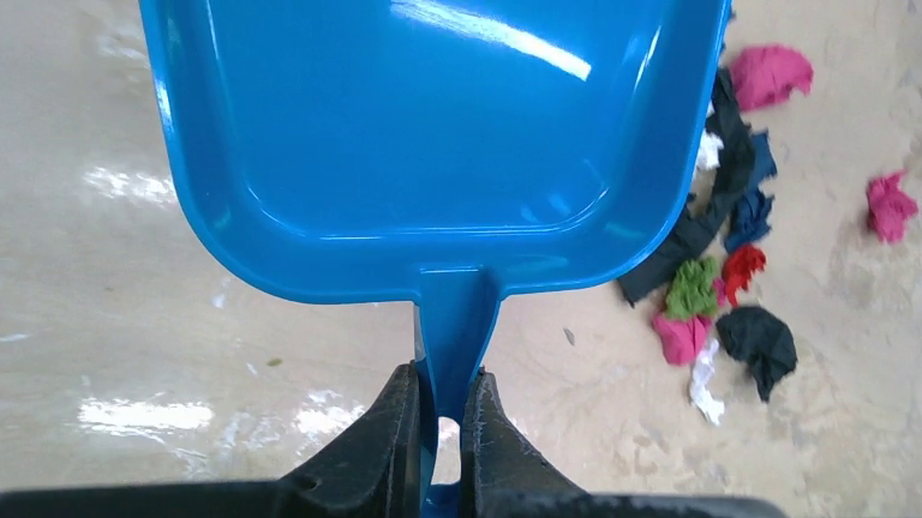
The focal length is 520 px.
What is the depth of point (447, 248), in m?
0.131
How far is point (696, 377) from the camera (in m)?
0.430
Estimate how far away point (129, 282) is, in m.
0.276
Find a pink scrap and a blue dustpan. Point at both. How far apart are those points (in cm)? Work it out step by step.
Pink scrap: pixel (771, 68), depth: about 40.0 cm
Blue dustpan: pixel (432, 149), depth: about 12.7 cm
Gap across the image: about 28.1 cm
Depth gap = 40.0 - 12.7 = 27.3 cm
Total distance = sqrt(gap across the image^2 + depth gap^2) = sqrt(28.1^2 + 27.3^2) = 39.2 cm
